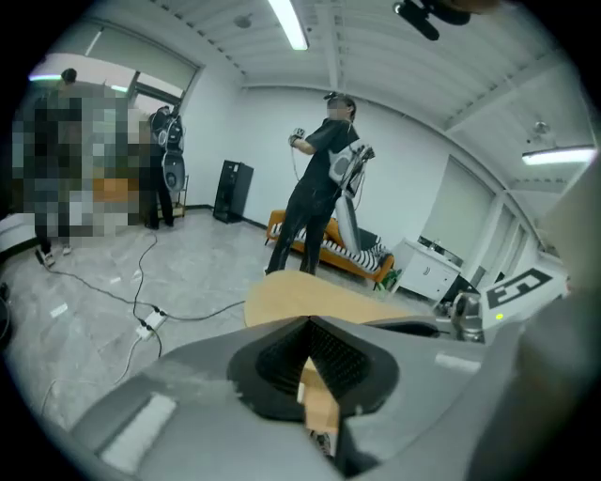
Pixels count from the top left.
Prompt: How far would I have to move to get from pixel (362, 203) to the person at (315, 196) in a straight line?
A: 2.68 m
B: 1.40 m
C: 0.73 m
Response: B

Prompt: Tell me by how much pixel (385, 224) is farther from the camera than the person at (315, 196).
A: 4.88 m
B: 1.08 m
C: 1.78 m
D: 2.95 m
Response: B

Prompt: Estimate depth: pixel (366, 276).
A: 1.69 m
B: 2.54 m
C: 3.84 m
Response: A

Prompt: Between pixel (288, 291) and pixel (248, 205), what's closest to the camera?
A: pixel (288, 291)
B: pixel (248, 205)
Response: A

